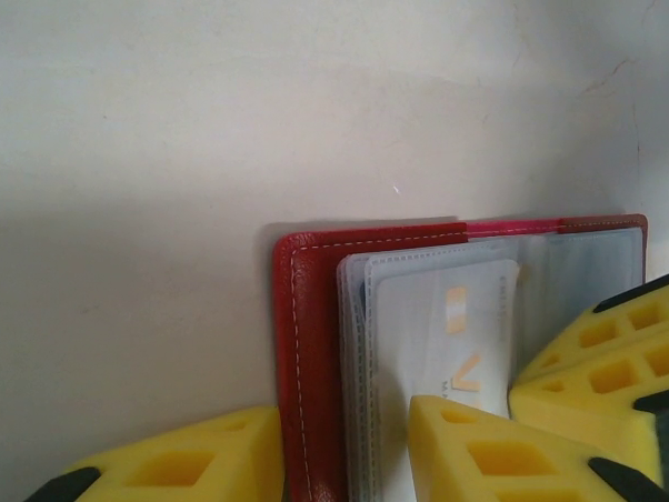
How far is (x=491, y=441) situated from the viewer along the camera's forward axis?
0.069 meters

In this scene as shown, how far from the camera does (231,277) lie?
0.265ft

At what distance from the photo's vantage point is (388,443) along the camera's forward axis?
9.6 cm

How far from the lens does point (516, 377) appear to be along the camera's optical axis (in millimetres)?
124

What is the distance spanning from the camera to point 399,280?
9.4cm

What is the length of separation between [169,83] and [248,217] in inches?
1.03

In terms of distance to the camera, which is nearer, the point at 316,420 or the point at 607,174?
the point at 316,420

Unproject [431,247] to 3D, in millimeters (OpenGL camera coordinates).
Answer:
(23, 1, -102)

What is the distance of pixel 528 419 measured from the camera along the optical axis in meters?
0.116

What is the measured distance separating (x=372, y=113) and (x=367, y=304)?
4.2 centimetres

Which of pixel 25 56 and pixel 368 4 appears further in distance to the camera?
pixel 368 4

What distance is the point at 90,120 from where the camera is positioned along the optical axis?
2.66 inches

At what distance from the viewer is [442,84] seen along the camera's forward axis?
10.8cm

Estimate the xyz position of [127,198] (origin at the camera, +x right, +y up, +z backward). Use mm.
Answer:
(-34, 9, -71)

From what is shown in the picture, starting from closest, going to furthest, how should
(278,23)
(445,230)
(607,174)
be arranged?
(278,23) < (445,230) < (607,174)

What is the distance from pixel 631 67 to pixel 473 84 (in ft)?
0.294

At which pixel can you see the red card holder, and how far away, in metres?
(312, 355), 0.088 metres
